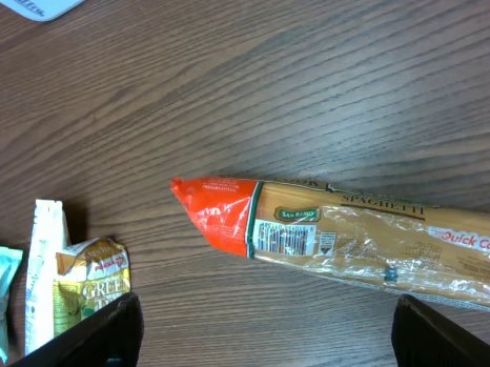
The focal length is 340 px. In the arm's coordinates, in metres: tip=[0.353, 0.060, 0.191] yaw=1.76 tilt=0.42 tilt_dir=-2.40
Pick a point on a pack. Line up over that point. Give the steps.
Pack: pixel (395, 247)
Where the gripper would land: (315, 224)
Gap right in the image ~ 0.053 m
Gap up in the image ~ -0.013 m
Image right, in the arm's axes = (cos(yaw), sin(yaw)) = (cos(1.76), sin(1.76)) = (-0.188, 0.982)
Image up, in the arm's axes = (-sin(yaw), cos(yaw)) = (-0.982, -0.188)
Move = gap right * image right + gap up * image up = 0.053 * (-0.188, 0.982) + (-0.013) * (-0.982, -0.188) = (0.003, 0.054) m
Target = tip + move = (0.353, 0.060) + (0.003, 0.054) = (0.356, 0.114) m
Length of the move = sqrt(0.003**2 + 0.054**2) = 0.054 m
Already lined up (within 0.02 m)? 0.054 >= 0.02, so no
